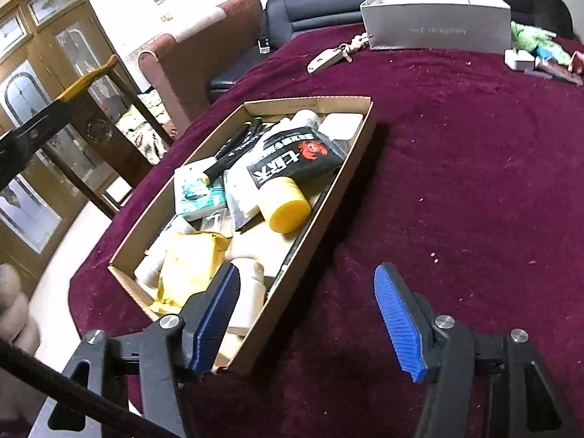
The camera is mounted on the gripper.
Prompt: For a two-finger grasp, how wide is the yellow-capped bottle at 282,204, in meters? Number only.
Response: 0.039

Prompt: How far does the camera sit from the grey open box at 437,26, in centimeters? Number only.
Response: 38.0

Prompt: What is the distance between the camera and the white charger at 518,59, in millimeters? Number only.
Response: 305

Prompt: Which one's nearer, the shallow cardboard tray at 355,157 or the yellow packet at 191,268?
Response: yellow packet

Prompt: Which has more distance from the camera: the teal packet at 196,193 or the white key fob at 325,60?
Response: white key fob

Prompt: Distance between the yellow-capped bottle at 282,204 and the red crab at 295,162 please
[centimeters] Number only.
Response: 4.9

